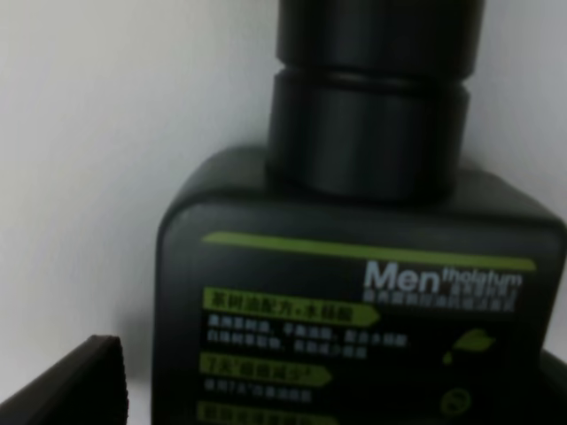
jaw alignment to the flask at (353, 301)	Right: 0.6 centimetres, up: 3.4 centimetres.
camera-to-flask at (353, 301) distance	7.8 centimetres.
